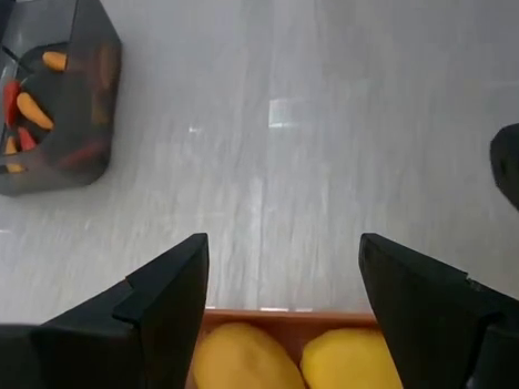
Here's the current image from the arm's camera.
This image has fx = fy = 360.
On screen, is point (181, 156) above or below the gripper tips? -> Above.
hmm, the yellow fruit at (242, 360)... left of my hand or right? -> Left.
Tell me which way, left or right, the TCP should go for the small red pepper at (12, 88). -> Left.
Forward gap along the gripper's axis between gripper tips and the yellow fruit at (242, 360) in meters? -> 0.061 m.
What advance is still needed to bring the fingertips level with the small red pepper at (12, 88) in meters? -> 0.282 m.
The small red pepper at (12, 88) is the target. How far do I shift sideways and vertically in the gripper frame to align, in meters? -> Left 0.258 m, up 0.032 m.
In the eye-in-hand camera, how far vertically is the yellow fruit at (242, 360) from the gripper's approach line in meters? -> Down 0.102 m.
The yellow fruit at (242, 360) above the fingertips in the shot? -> No.
